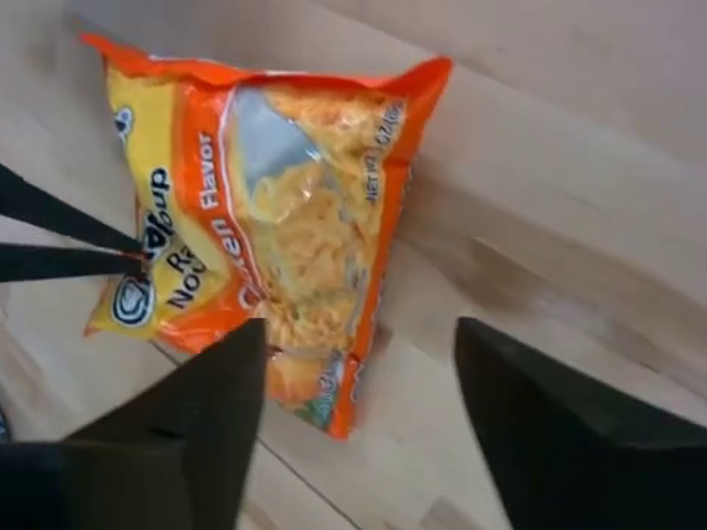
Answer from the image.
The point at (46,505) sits 0.035 m from the camera.
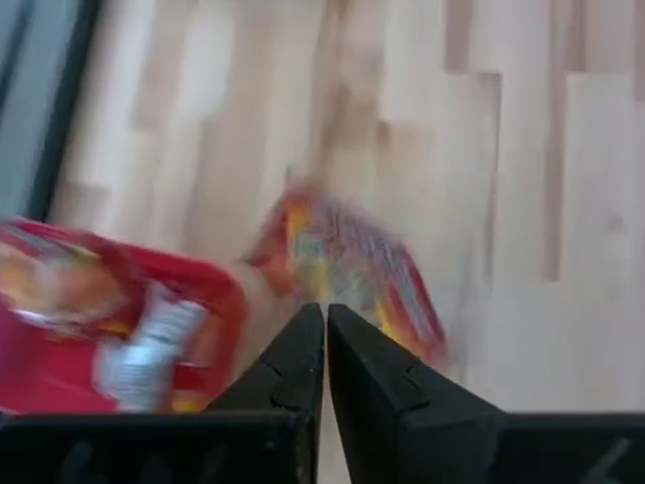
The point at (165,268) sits 0.275 m from the camera.
